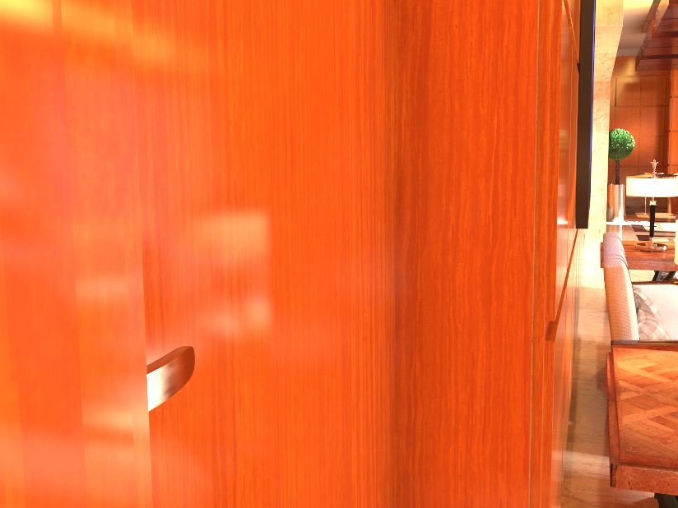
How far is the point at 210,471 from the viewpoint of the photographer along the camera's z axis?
931mm

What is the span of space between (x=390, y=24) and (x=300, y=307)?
0.77 m

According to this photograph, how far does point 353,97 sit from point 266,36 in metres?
0.40

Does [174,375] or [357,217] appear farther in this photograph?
[357,217]

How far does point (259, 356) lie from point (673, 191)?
590 centimetres

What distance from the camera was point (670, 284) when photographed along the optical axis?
16.1 feet

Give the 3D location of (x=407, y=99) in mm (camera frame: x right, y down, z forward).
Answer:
(160, -361, 1681)

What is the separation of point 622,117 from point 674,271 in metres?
14.4

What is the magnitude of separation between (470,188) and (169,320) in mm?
991

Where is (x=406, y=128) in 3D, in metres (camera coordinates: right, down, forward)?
(0.16, -0.29, 1.69)

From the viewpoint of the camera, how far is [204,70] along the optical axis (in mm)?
878

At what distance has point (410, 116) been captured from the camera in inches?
66.3

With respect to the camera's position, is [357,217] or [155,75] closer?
[155,75]

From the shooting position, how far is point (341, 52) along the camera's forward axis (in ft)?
4.39

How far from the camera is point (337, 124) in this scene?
1330 millimetres

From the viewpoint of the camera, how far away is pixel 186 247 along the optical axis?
2.81ft

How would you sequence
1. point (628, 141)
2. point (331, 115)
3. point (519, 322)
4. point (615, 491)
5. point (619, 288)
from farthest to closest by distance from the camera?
point (628, 141), point (619, 288), point (615, 491), point (519, 322), point (331, 115)

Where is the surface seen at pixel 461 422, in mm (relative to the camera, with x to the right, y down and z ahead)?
(292, 402, 1743)

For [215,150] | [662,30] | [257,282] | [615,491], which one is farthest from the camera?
[662,30]

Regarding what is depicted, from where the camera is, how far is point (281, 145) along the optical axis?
3.61ft

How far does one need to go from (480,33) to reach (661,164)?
19336 millimetres

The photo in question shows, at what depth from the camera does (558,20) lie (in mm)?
1619

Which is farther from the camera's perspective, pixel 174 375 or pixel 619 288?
pixel 619 288
